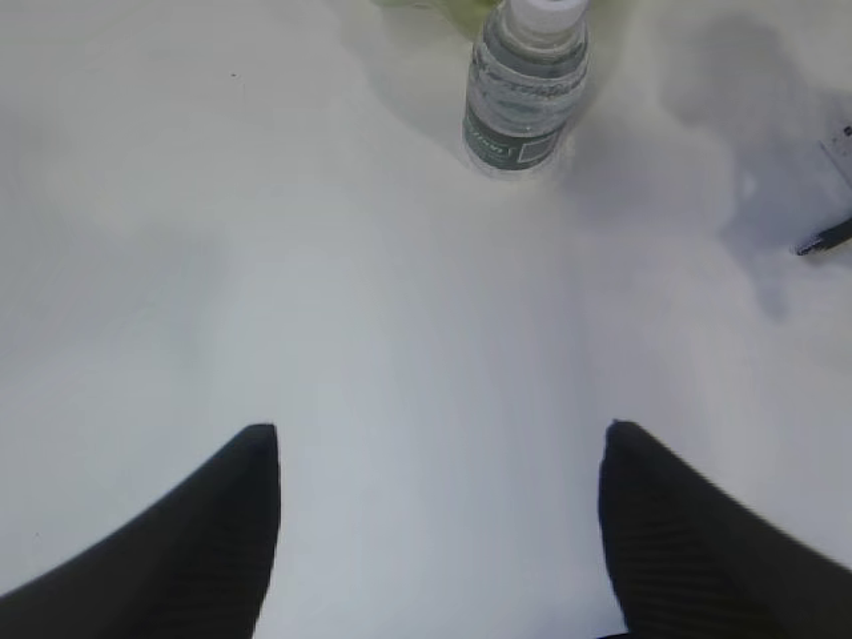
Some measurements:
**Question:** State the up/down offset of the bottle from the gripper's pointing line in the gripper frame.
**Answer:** 7.1 centimetres up.

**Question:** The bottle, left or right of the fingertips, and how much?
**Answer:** 4.1 centimetres right.

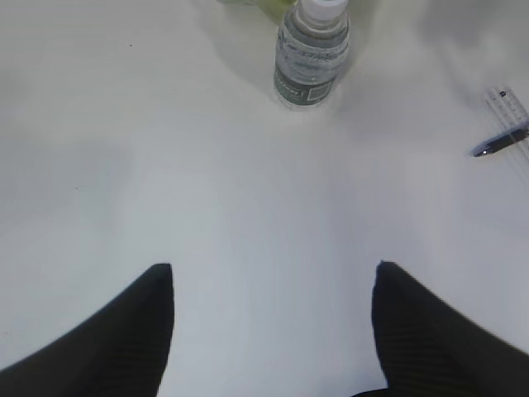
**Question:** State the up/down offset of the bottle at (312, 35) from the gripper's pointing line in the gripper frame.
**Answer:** 6.8 centimetres up.

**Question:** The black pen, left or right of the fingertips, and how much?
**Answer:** 24.7 centimetres right.

